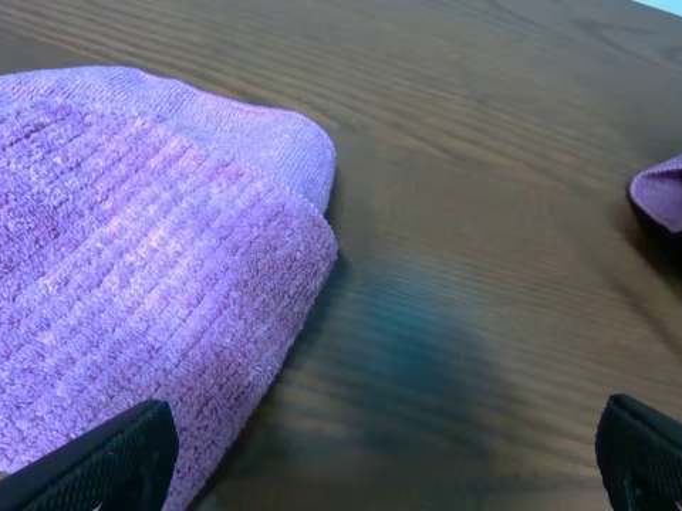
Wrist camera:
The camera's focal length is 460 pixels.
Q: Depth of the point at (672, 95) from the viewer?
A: That's 39.2 cm.
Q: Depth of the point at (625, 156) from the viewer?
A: That's 32.9 cm.
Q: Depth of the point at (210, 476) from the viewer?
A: That's 17.5 cm.
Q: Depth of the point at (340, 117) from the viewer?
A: That's 29.9 cm.
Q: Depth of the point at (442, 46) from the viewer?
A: That's 37.0 cm.
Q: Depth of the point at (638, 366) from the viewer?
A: That's 22.8 cm.
